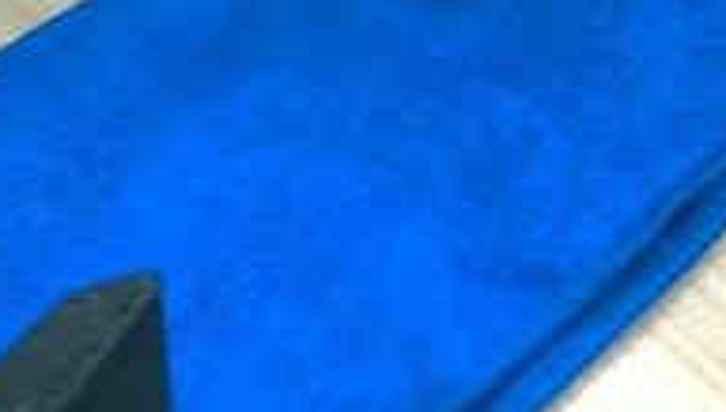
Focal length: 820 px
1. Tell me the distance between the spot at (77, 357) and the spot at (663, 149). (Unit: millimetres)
130
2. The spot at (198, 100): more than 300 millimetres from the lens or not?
no
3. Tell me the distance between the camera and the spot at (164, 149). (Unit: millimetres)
181
